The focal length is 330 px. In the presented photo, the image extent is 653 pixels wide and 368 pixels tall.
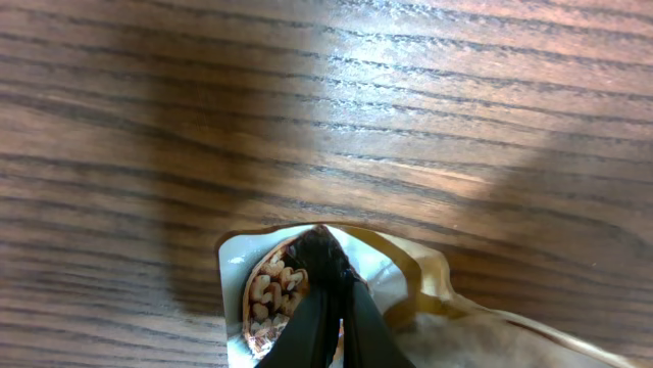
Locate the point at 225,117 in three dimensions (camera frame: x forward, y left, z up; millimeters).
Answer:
(81, 25, 17)

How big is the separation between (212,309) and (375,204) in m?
0.055

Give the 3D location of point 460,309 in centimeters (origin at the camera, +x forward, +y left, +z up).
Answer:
(10.6, -4.3, -4.0)

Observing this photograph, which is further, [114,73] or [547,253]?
[547,253]

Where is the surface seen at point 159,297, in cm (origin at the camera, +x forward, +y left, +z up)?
(9.0, 4.6, -3.1)

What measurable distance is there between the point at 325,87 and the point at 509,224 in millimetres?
71

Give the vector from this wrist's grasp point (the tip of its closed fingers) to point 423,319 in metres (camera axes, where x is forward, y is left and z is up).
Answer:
(0.009, -0.031, -0.009)

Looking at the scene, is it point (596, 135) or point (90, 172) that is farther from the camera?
point (596, 135)

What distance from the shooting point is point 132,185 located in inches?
3.20

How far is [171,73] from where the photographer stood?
7.7cm

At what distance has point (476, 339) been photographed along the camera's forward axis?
10.9 cm

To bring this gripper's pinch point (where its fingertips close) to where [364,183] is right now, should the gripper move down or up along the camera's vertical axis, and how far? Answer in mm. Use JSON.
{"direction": "up", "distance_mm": 34}

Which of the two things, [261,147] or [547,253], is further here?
[547,253]

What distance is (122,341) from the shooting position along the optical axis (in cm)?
9.1

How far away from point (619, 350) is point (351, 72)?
0.480 feet

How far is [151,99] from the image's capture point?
0.077 m

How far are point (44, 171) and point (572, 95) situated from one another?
0.141 meters

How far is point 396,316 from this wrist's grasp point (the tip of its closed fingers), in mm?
24

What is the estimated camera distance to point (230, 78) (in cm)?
7.9

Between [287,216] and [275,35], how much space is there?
45 mm

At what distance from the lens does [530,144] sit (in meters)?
0.097

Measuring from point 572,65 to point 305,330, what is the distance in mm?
101

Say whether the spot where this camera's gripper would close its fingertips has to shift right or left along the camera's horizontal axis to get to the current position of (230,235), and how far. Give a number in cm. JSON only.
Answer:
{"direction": "left", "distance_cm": 2.5}

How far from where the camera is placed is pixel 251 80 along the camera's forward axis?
80 millimetres

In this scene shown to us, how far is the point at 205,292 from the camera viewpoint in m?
0.092
